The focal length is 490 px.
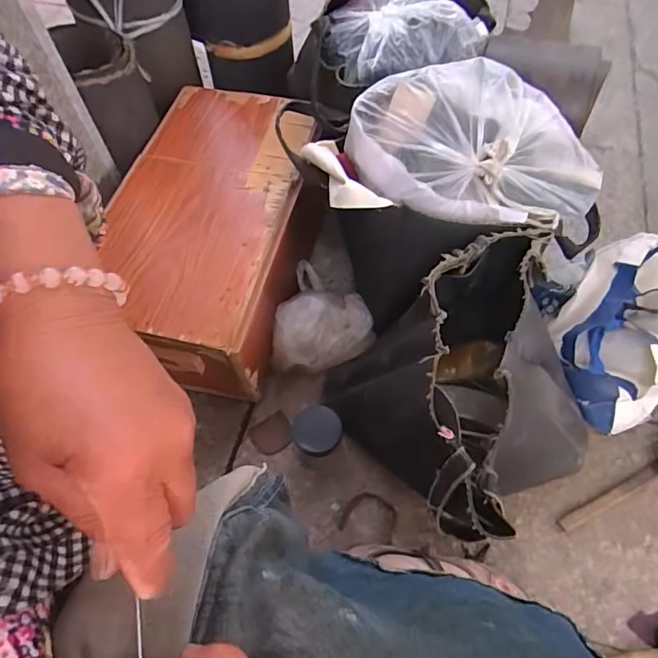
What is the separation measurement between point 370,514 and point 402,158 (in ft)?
1.478

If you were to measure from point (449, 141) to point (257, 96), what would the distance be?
375mm

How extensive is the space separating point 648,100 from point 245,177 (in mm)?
902

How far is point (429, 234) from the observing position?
1.999 feet

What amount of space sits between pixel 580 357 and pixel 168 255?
20.88 inches

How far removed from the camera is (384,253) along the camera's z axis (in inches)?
26.65

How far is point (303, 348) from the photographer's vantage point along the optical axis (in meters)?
0.684

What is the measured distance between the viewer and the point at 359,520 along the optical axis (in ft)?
2.090

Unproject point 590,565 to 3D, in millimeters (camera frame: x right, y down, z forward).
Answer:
(321, 290, 600)

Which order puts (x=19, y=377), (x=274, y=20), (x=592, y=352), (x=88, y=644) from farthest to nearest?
(x=274, y=20), (x=592, y=352), (x=88, y=644), (x=19, y=377)

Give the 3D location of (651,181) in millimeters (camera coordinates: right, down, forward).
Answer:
(592, -272, 898)

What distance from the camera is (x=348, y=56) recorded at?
2.332 feet

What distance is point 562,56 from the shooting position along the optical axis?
826mm

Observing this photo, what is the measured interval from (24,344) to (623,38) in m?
1.434

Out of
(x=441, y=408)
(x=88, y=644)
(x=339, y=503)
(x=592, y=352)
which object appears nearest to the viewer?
(x=88, y=644)

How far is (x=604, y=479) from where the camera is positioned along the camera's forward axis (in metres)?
0.652

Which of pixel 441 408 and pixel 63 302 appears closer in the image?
pixel 63 302

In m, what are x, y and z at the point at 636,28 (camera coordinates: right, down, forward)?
(0.734, -0.716, 1.167)

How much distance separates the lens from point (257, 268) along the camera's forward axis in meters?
0.623

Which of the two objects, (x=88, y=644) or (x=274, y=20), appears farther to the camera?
(x=274, y=20)

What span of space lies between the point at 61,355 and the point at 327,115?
0.580 metres

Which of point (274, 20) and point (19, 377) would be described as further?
point (274, 20)

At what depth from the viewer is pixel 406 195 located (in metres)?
0.588
